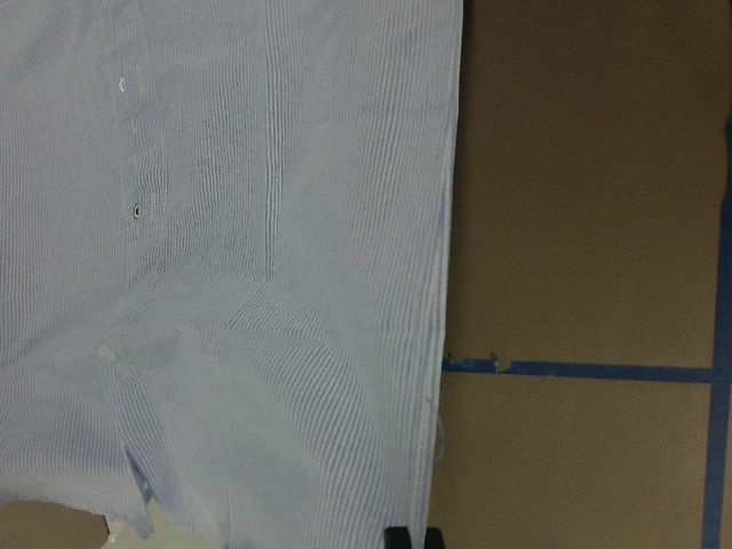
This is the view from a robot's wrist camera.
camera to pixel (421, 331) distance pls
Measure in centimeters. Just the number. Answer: 29
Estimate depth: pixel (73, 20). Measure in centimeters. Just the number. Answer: 39
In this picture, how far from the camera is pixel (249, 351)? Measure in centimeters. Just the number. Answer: 32
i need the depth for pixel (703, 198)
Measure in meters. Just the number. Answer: 0.28
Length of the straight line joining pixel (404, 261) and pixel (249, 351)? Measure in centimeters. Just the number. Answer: 11
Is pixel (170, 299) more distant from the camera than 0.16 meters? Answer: Yes
